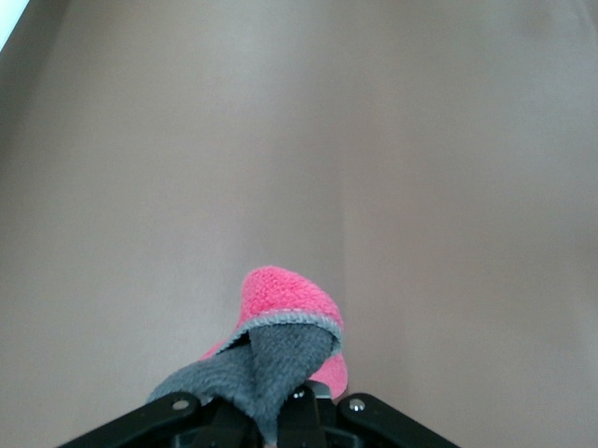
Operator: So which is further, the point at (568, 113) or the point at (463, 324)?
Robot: The point at (568, 113).
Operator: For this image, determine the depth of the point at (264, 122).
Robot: Roughly 48.2 cm.
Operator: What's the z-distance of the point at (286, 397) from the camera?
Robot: Roughly 11.4 cm.
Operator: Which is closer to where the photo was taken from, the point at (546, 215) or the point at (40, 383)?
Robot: The point at (40, 383).
